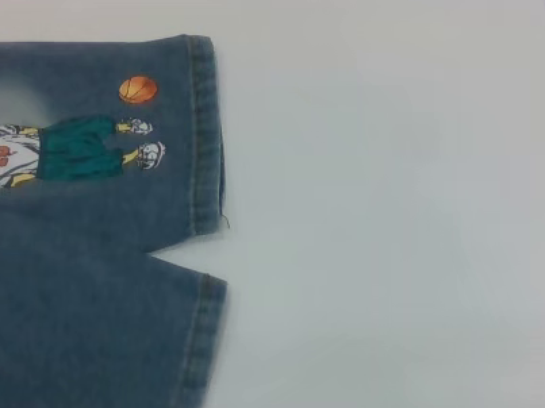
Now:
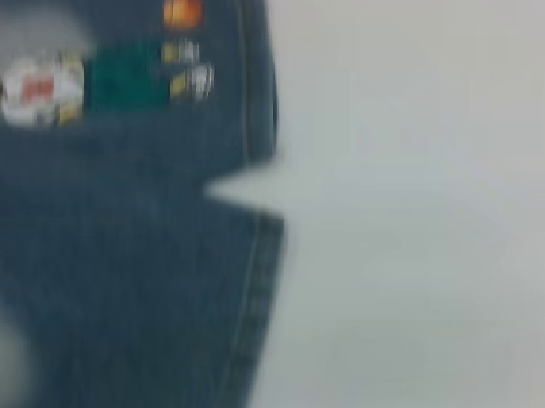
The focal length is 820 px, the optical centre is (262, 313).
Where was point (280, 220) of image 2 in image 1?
[223, 284]
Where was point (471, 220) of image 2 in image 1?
[406, 290]
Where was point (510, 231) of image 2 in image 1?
[442, 301]
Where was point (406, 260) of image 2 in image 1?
[343, 326]
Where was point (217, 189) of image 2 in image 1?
[162, 257]
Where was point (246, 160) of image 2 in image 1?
[192, 231]
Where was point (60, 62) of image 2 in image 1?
[17, 133]
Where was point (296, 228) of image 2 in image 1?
[238, 296]
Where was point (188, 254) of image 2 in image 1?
[132, 316]
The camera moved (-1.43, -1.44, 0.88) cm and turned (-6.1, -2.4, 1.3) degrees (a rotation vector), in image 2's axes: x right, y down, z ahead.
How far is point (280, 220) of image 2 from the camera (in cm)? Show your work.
Match in image 1: (223, 284)
Lens distortion: small
Without the rotation = (223, 284) rotated by (6.1, 2.4, -1.3) degrees = (256, 197)
Parallax in x = 256 - 280 = -24 px
Pixels from centre = 256 - 262 = -6 px
Depth = (focal length * move right - pixels from centre * move ahead) / parallax = (820 * (-1.43) - (-6) * 0.88) / (-24) = (-1172.6 - (-5.28)) / (-24) = -1167.32 / (-24) = 48.6 cm
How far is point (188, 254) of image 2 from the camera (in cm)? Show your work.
Match in image 1: (132, 316)
Lens distortion: small
Without the rotation = (132, 316) rotated by (6.1, 2.4, -1.3) degrees = (166, 231)
Parallax in y = 231 - 254 = -23 px
Pixels from centre = 231 - 313 = -82 px
Depth = (focal length * move down - pixels from centre * move ahead) / parallax = (820 * (-1.44) - (-82) * 0.88) / (-23) = (-1180.8 - (-72.16)) / (-23) = -1108.64 / (-23) = 48.2 cm
